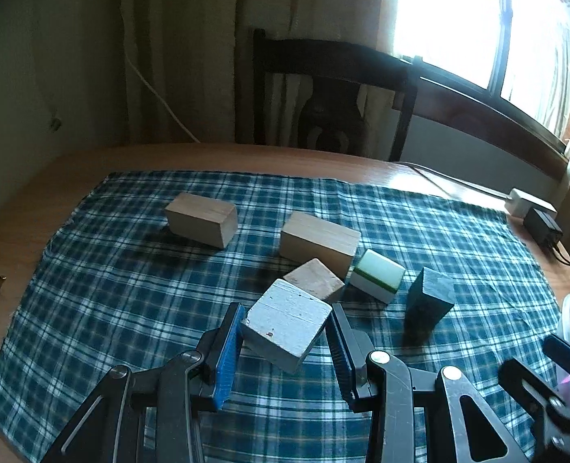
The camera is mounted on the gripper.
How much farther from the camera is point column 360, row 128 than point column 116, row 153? 7.6 inches
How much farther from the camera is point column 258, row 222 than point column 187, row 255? 1.6 inches
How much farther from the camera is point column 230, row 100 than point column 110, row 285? 13.7 inches
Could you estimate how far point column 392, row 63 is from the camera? 17.6 inches
